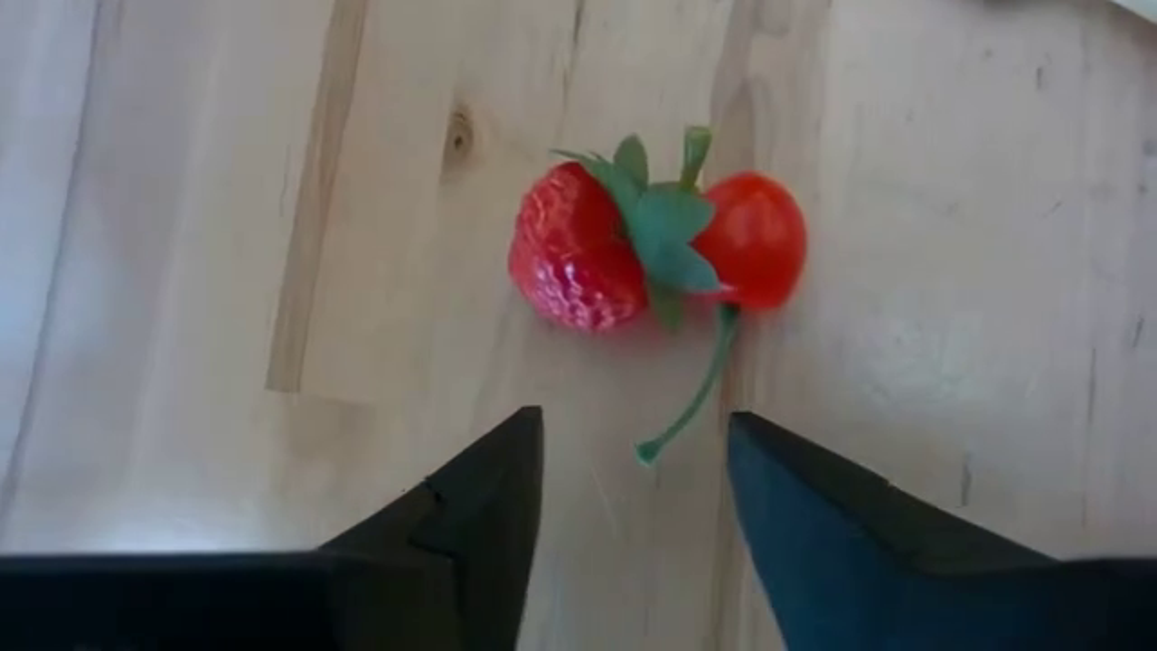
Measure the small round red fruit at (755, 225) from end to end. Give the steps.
True size ≈ 2.3 cm
Edge pixels: (735, 303), (768, 177)
Size in pixels = √((768 - 735)² + (303 - 177)²) = 130 px
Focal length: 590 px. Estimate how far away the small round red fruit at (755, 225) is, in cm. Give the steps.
Depth = focal length · true size / size in pixels = 590 · 2.3 / 130 = 10.4 cm
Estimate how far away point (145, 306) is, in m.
0.169
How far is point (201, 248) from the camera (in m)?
0.165
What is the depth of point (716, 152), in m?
0.124
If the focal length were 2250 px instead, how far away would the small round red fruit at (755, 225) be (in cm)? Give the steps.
Depth = focal length · true size / size in pixels = 2250 · 2.3 / 130 = 39.8 cm
